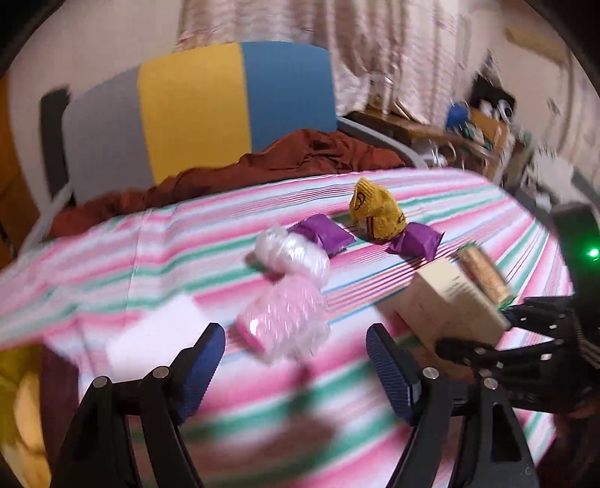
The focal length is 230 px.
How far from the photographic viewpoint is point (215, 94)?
598mm

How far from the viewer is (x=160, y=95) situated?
52.2 centimetres

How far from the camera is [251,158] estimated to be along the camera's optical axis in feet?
1.636

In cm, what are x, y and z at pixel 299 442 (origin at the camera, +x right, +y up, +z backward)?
(0.3, -11.9, -11.8)

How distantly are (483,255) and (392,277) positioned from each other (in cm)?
14.8

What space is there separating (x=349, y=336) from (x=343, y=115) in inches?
44.11

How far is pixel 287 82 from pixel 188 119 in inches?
15.10

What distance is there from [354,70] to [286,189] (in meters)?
1.014

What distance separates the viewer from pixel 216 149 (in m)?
0.711

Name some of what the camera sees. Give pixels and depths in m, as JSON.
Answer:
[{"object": "pink bubble-wrapped roll", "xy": [284, 319], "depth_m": 0.157}]

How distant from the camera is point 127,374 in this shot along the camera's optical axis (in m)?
0.121

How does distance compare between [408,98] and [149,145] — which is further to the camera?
[408,98]

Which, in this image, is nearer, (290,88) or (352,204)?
(352,204)

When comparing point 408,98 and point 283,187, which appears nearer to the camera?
point 283,187

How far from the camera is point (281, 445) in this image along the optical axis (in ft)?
0.383

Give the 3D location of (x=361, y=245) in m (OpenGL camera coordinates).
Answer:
(0.078, 0.020, -0.261)

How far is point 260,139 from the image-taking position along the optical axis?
2.459 feet

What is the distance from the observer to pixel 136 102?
1.636 ft
